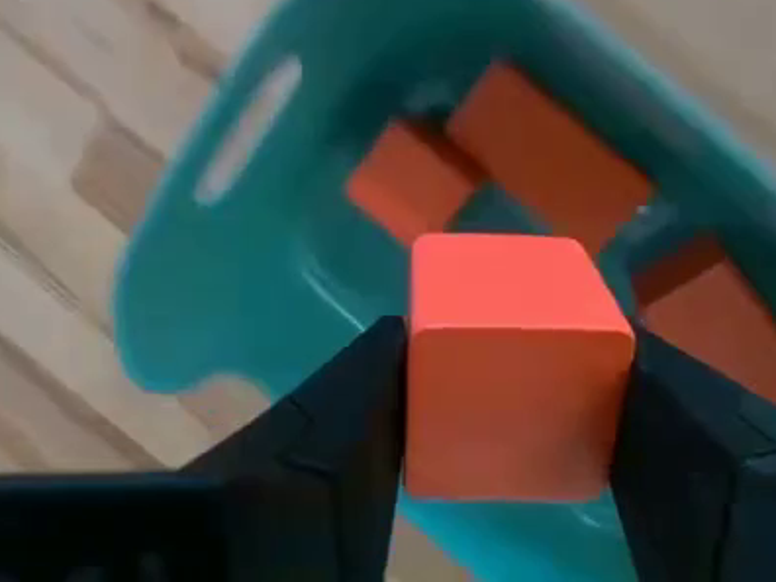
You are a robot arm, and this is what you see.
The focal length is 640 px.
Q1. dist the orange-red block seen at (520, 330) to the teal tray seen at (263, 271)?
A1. 6.0 inches.

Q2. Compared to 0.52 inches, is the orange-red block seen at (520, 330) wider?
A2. Yep.

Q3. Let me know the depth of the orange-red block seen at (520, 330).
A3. 3.2 inches.

